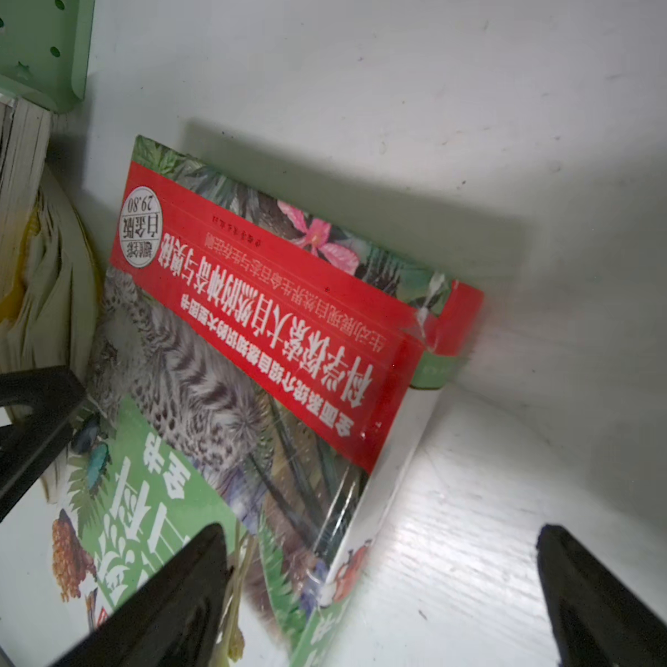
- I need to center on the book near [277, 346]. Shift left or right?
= left
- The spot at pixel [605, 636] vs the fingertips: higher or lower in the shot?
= lower
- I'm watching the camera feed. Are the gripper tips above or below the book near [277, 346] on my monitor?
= below
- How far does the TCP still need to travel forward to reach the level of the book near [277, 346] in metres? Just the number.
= 0.054
